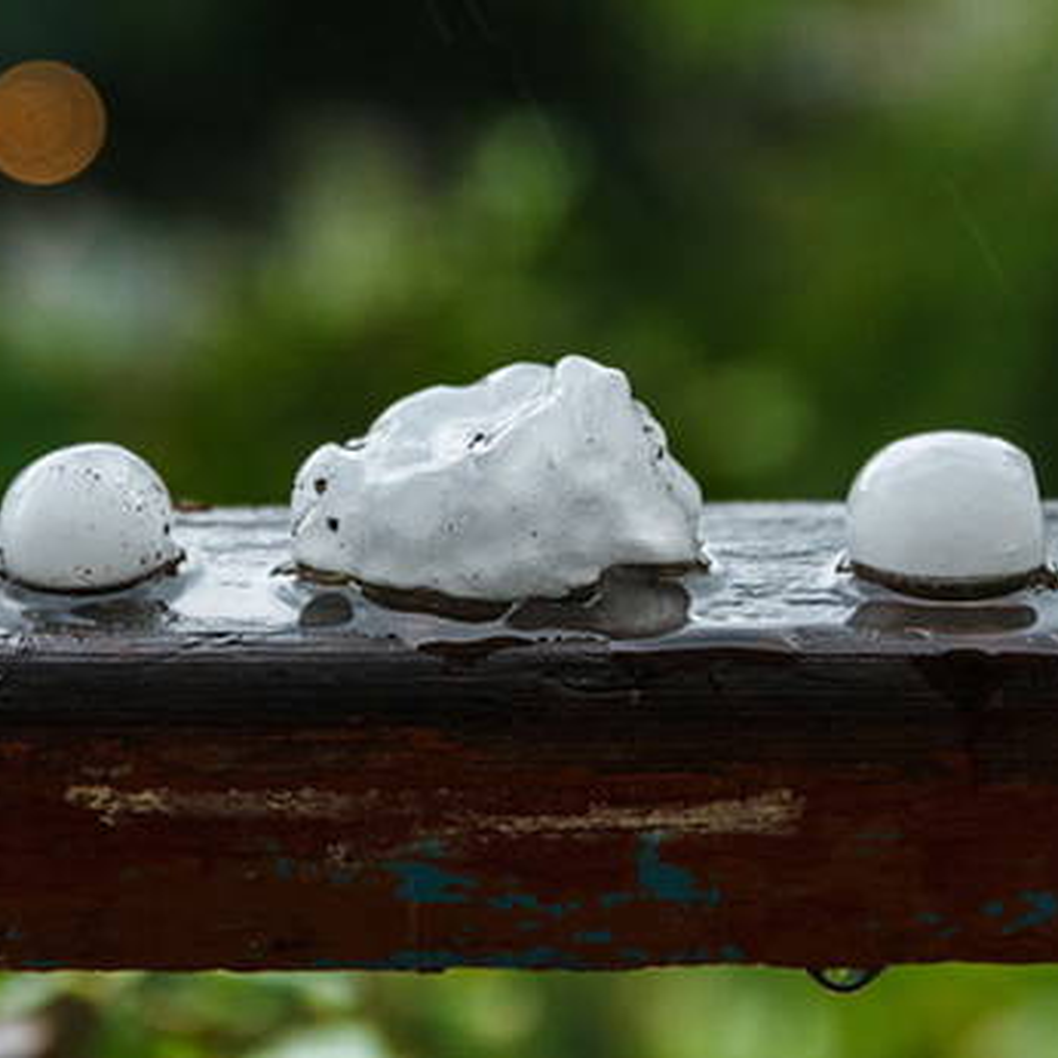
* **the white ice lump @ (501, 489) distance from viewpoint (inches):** 13.7
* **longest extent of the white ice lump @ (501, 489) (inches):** 1.9
